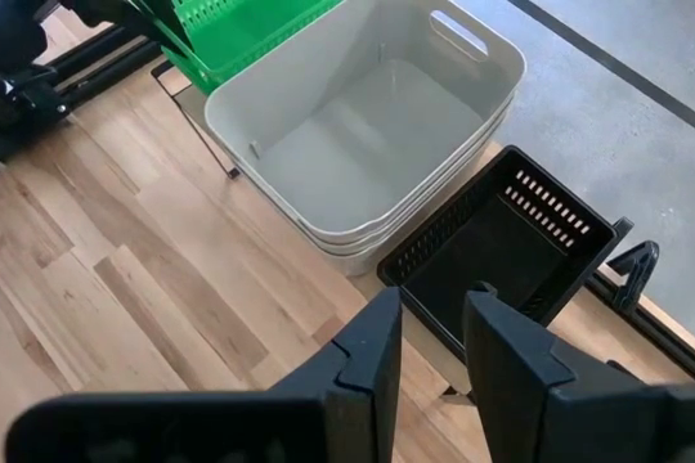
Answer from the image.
Is the black basket at column 514, row 237 left of the claw?
(a) Yes (b) No
(b) No
Of the two objects the white bin at column 354, row 113 and the bright green basket at column 237, row 30, which is at the greater distance from the gripper's fingertips?
(a) the white bin (b) the bright green basket
(b) the bright green basket
If someone slid the bright green basket at column 237, row 30 over to the black basket at column 514, row 237, would it travel up or down in the frame?
(a) up (b) down
(b) down
